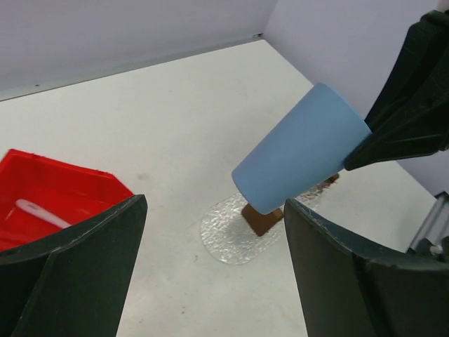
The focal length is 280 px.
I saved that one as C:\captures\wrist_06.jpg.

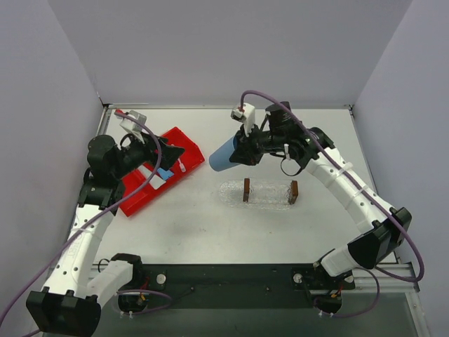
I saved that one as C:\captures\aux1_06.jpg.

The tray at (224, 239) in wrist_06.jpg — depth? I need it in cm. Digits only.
48.3
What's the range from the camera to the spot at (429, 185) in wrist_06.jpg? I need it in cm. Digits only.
75.8
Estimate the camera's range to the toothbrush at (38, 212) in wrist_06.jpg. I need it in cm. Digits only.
38.2
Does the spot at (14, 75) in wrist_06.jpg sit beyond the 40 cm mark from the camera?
yep
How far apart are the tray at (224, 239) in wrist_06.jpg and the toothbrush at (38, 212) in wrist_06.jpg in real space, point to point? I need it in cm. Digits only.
28.7
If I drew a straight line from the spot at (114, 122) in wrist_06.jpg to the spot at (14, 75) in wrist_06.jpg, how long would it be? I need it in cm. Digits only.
20.2
